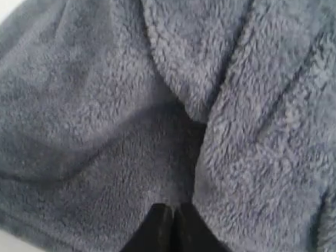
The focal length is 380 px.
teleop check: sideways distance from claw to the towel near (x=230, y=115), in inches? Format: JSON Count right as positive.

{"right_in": 1.0}

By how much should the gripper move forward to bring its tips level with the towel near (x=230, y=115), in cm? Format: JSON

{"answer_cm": 5.6}

